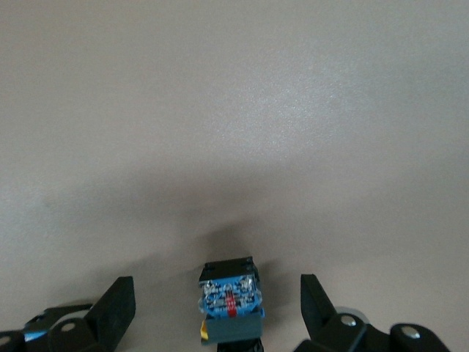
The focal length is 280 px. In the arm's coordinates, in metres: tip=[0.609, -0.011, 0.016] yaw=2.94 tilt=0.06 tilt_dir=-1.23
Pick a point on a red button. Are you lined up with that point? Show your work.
Red button: at (229, 303)
Spot straight below the gripper: (217, 279)
Gap right in the picture ≈ 0.007 m
Gap up in the picture ≈ -0.014 m
Picture right, in the arm's axes = (cos(yaw), sin(yaw)) = (cos(2.94), sin(2.94)) = (-0.980, 0.200)
Picture up, in the arm's axes = (-sin(yaw), cos(yaw)) = (-0.200, -0.980)
Move = gap right × picture right + gap up × picture up = 0.007 × (-0.980, 0.200) + (-0.014) × (-0.200, -0.980) = (-0.004, 0.015) m
Target = tip + move = (0.609, -0.011) + (-0.004, 0.015) = (0.605, 0.004) m
Distance to move = √((-0.004)² + 0.015²) = 0.016 m
Lined up (within 0.02 m)? 0.016 < 0.02, so yes
